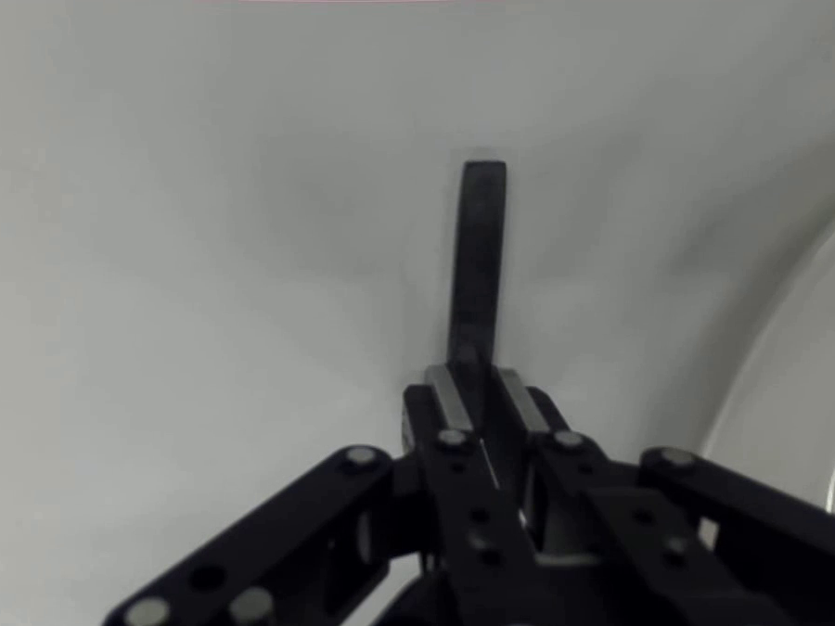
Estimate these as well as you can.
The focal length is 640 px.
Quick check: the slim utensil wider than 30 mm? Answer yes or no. no
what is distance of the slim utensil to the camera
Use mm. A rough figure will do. around 159 mm
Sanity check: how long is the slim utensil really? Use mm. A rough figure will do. around 53 mm
